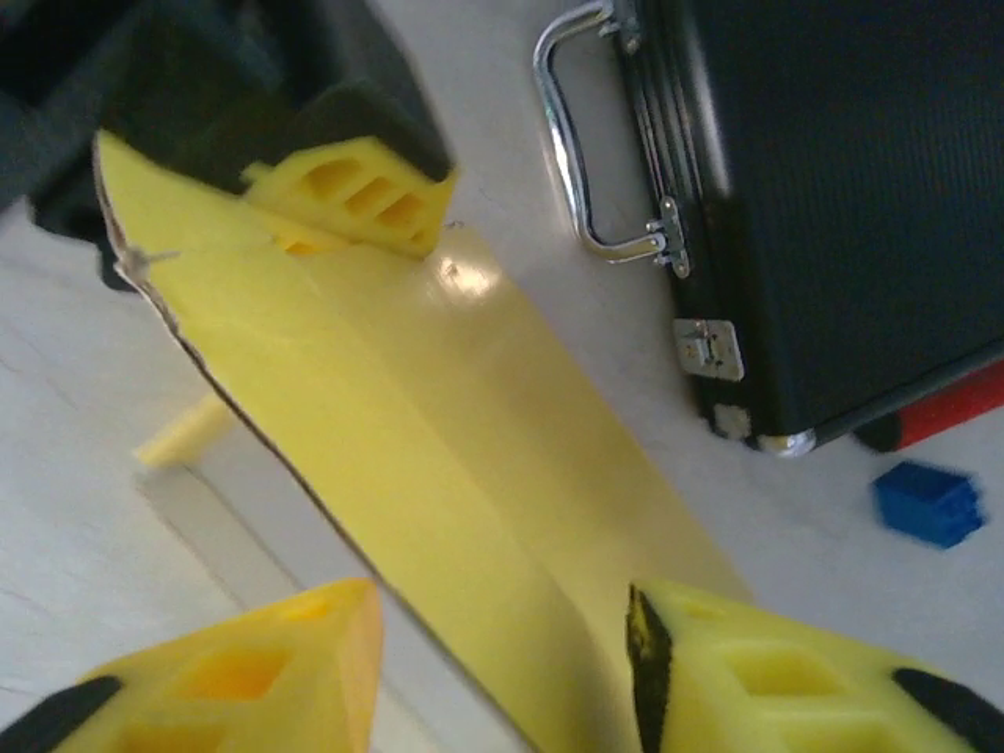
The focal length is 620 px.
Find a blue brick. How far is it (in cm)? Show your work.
Position in the image: (929, 502)
Endpoints: (920, 539), (937, 469)
Size in pixels = sqrt((937 - 920)^2 + (539 - 469)^2) = 72 px
Real size: about 4.1 cm
Distance from the camera = focal length * real size / size in pixels = 620 * 4.1 / 72 = 35.3 cm
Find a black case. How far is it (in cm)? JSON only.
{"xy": [824, 134], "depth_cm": 23.9}
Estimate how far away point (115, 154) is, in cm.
6.8
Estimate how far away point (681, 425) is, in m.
0.312
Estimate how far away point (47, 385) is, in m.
0.221
